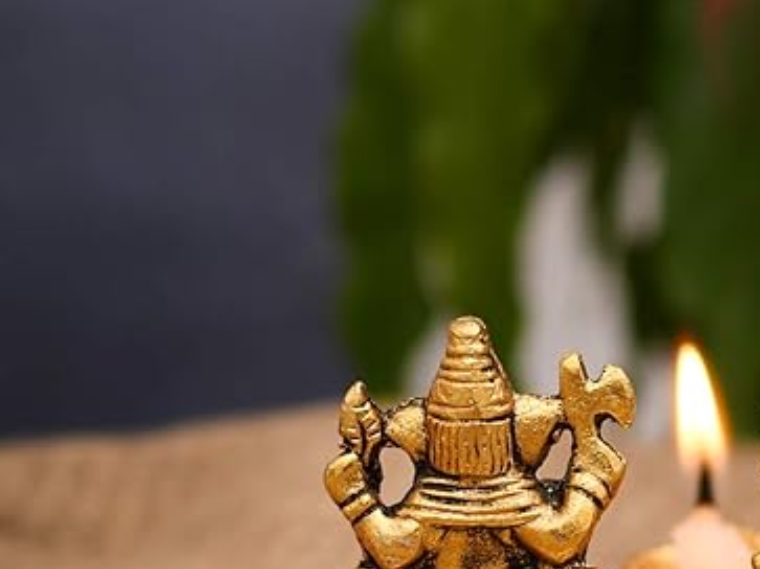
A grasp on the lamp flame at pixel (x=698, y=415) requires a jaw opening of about 8 mm.
